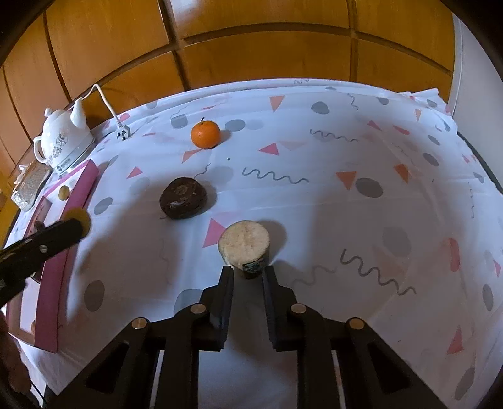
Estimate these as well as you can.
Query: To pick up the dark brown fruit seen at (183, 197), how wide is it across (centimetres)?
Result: 4.1 centimetres.
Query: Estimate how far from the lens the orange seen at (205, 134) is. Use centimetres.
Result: 22.0 centimetres.
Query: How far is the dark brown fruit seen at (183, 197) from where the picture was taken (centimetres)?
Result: 15.6 centimetres.
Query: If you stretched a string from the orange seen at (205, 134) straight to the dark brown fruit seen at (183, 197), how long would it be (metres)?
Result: 0.107 metres.
